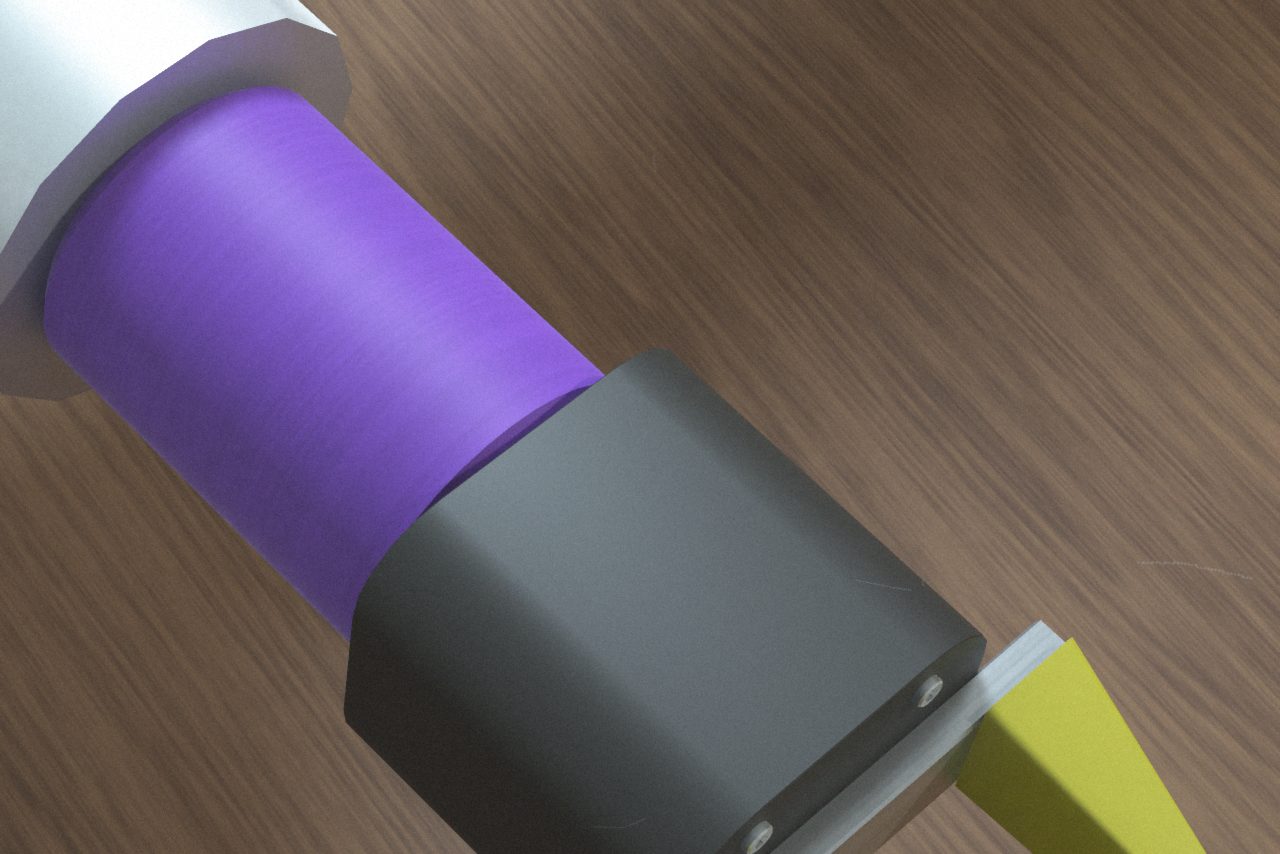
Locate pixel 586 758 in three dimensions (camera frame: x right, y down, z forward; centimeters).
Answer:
(-0.7, 4.4, 47.4)

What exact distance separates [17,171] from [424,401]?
2.73 inches

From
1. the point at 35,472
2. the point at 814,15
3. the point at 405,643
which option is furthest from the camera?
the point at 814,15

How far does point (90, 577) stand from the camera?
0.644 meters

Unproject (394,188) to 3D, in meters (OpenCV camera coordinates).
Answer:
(-0.037, -0.036, 0.530)

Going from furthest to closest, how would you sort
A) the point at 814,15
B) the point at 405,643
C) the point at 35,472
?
the point at 814,15, the point at 35,472, the point at 405,643

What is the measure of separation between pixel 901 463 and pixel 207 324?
18.8 centimetres

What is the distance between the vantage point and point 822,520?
1.625ft

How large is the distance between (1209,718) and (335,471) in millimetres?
198

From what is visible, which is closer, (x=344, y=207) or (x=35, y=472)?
(x=344, y=207)

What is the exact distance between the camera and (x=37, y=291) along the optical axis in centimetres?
53.0

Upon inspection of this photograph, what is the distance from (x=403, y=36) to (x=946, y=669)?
27.0cm

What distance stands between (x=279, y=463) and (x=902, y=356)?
19.7 cm

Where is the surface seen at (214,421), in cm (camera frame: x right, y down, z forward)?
(-6.2, -0.1, 51.1)

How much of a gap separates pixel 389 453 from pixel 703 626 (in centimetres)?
5.2

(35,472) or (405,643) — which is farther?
(35,472)

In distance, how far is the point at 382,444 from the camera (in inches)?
19.64

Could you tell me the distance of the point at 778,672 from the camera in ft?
1.574

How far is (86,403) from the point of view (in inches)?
26.23

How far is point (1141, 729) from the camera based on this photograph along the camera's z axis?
0.628m

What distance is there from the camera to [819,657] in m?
0.482

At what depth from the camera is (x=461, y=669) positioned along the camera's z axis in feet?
1.583
